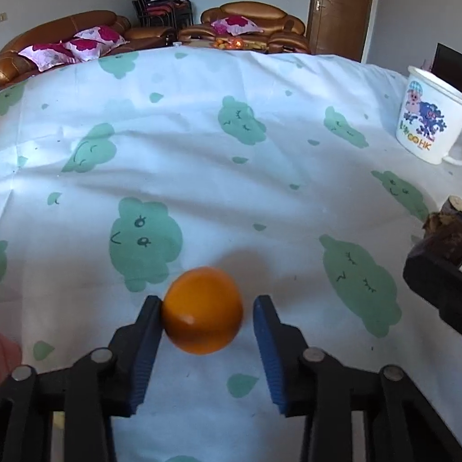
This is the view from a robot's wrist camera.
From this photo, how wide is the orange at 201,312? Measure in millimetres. I'd estimate 33 millimeters.
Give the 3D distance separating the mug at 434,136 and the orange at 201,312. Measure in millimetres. Around 313 millimeters.
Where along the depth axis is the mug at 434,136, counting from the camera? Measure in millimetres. The camera is 215 millimeters from the mug at 434,136.
